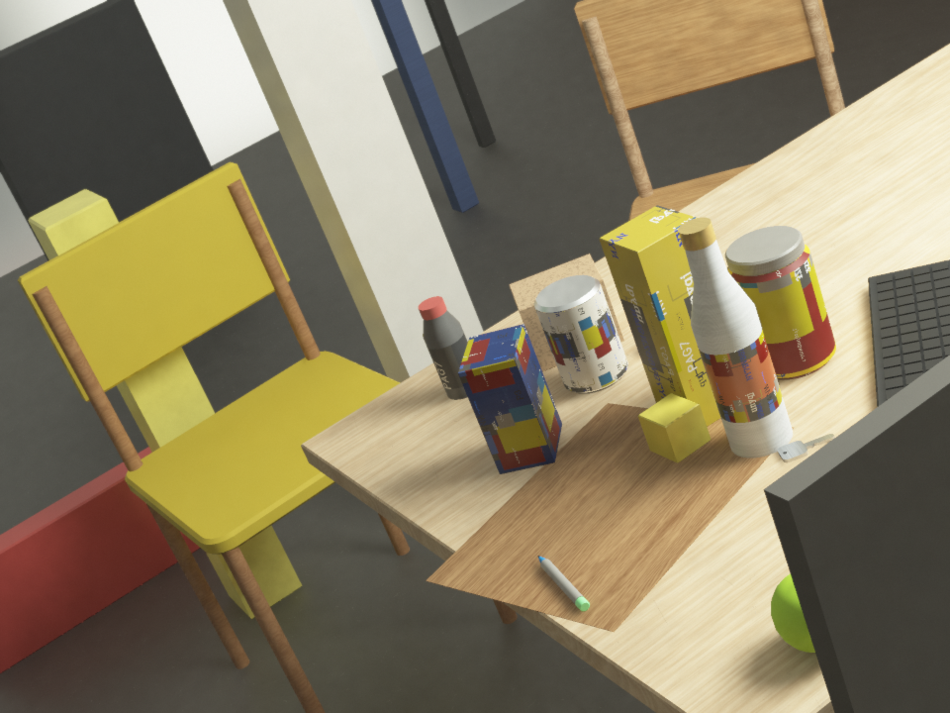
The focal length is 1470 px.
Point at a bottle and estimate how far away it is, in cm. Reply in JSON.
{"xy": [733, 350], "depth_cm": 131.5}
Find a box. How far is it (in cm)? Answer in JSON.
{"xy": [511, 399], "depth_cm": 145.5}
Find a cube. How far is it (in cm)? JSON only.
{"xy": [674, 428], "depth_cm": 139.3}
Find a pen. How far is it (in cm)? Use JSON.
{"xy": [564, 584], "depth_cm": 128.6}
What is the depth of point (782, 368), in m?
1.457
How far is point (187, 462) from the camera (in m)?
2.503
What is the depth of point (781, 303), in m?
1.419
